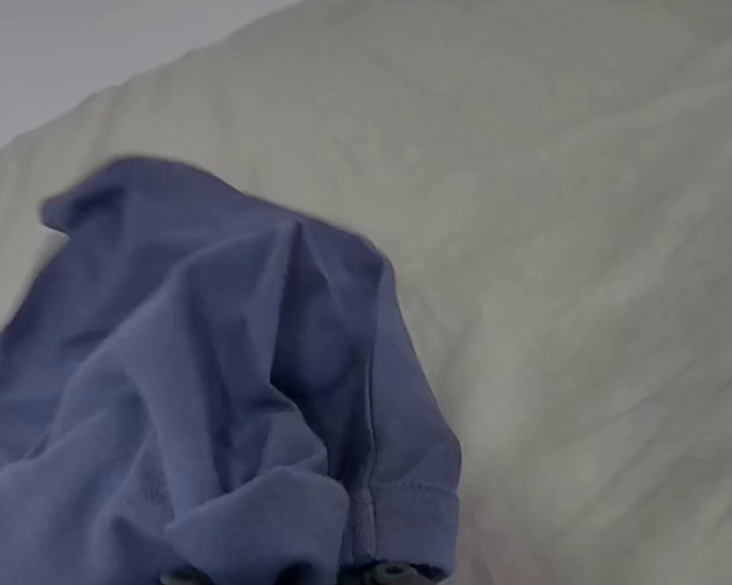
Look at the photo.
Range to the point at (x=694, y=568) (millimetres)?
In this image, the depth of the point at (x=694, y=568) is roughly 116 millimetres.
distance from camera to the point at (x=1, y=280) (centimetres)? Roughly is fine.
In this image, the depth of the point at (x=1, y=280) is roughly 30 centimetres.
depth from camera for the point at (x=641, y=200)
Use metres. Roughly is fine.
The point at (x=641, y=200) lies at roughly 0.23 metres from the camera.
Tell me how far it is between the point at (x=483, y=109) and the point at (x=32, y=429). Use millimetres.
The point at (x=483, y=109) and the point at (x=32, y=429) are 326 millimetres apart.
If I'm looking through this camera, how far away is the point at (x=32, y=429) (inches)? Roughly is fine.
The point at (x=32, y=429) appears at a camera distance of 7 inches.
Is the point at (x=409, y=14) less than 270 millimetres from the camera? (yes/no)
No.
